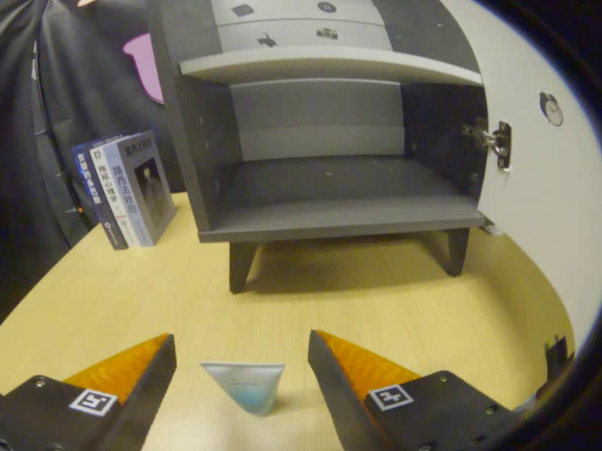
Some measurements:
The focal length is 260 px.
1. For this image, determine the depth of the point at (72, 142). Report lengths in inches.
19.4 inches, roughly.
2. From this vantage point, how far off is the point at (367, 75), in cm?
It's 33.4 centimetres away.
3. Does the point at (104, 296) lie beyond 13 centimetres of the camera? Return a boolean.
True
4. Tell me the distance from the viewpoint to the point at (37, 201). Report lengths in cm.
Close to 45.7 centimetres.
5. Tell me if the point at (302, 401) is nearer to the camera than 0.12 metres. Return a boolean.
False
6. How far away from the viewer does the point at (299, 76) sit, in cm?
About 36.3 centimetres.
